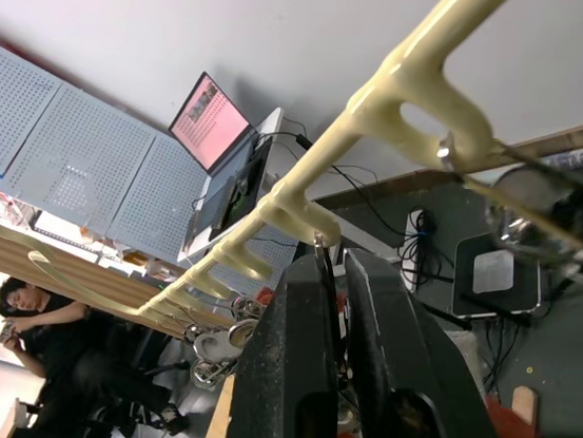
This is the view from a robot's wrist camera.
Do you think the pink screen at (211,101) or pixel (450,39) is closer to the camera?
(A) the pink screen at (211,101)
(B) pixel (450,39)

B

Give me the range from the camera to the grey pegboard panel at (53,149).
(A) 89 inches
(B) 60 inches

B

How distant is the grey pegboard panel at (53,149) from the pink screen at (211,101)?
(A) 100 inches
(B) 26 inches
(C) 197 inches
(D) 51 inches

B

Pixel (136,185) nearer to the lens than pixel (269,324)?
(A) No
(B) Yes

A

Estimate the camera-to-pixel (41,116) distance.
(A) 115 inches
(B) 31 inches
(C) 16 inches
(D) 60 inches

D

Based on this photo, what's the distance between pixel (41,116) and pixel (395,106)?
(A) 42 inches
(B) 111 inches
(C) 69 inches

C

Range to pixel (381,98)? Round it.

3 inches

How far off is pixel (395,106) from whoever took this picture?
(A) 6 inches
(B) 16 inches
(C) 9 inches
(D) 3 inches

D

